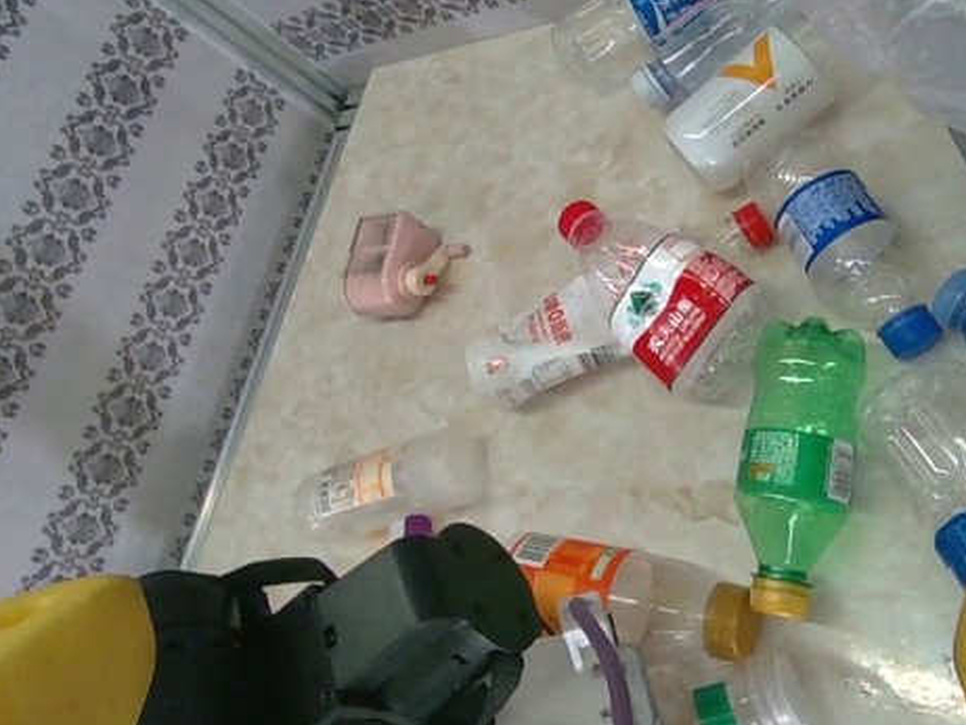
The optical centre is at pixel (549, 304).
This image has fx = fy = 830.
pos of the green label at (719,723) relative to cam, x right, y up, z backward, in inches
(3.4, -8.3, -16.3)
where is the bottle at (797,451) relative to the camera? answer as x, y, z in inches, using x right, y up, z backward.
(5.1, -3.0, -17.0)
